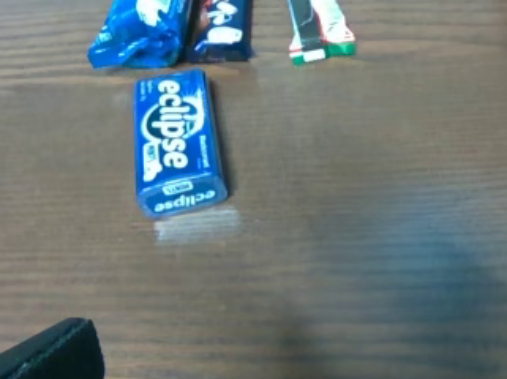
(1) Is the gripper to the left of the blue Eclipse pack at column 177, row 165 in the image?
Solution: nope
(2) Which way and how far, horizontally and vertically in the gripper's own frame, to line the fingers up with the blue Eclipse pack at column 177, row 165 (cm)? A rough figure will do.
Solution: 7 centimeters to the left and 3 centimeters down
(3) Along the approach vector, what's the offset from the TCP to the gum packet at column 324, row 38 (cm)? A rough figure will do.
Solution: 23 centimeters
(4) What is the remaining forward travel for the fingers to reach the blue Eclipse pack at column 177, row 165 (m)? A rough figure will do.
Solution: 0.14 meters
